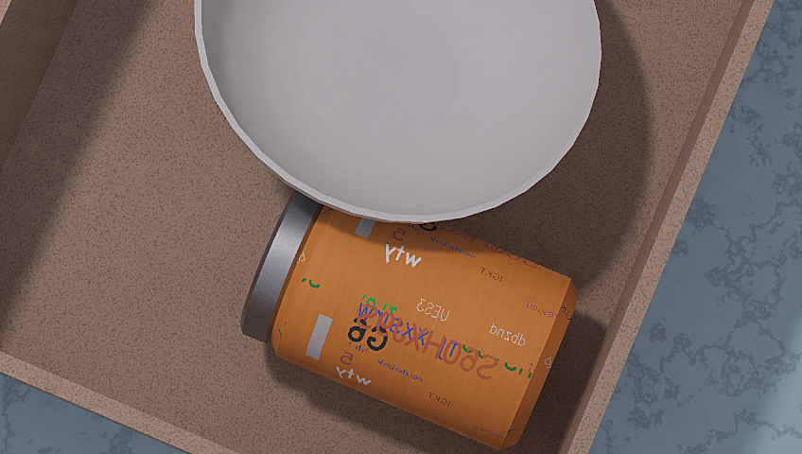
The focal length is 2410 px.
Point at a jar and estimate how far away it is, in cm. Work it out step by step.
Position in the image: (411, 316)
Endpoints: (265, 251), (548, 370)
Size in pixels = sqrt((548 - 265)^2 + (370 - 251)^2) = 307 px
True size ≈ 13.1 cm
Distance = focal length * true size / size in pixels = 2410 * 13.1 / 307 = 102.8 cm
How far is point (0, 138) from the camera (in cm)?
108.4
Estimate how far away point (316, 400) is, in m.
1.10
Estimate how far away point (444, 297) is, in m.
1.02
